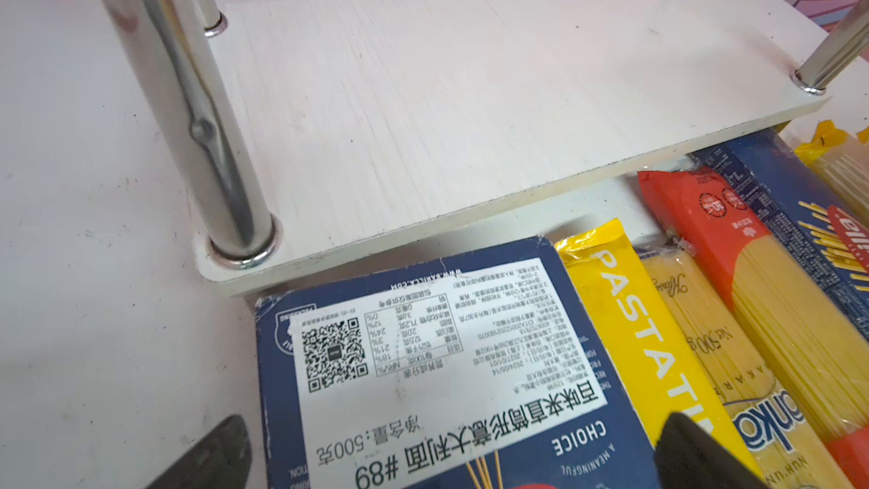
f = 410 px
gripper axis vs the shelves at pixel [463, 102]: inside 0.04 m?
yes
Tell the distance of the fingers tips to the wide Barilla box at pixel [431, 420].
about 0.060 m
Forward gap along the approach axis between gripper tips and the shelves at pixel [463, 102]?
about 0.207 m
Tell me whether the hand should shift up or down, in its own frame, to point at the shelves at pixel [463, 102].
up
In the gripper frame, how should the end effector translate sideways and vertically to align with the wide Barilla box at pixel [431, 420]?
left by 0.007 m; down by 0.045 m
